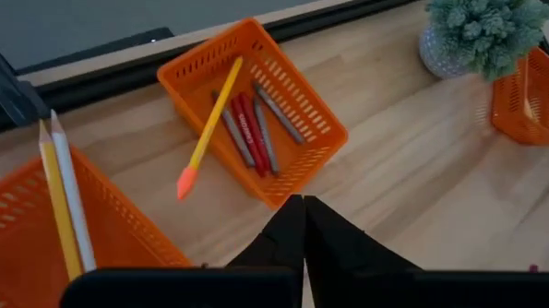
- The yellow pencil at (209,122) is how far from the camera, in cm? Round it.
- roughly 26 centimetres
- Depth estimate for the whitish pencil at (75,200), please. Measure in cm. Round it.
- roughly 20 centimetres
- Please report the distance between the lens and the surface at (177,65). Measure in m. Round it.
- roughly 0.25 metres
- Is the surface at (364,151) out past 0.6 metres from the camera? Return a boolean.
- false
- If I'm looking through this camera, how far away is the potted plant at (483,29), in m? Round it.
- roughly 0.35 metres
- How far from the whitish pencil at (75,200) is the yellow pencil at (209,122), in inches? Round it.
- roughly 5 inches
